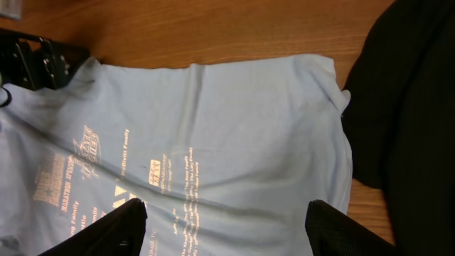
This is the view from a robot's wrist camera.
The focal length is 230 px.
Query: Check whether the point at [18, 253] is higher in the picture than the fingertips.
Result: no
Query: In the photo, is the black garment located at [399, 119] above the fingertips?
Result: yes
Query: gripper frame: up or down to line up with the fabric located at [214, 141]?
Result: down
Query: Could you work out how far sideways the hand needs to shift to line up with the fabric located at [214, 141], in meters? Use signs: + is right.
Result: -0.019
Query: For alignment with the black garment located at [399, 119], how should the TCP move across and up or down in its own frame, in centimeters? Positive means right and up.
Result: [22.0, -4.1]
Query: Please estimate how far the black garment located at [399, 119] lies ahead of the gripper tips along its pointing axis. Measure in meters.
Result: 0.198
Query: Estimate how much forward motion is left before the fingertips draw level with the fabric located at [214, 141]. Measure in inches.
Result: 9.8
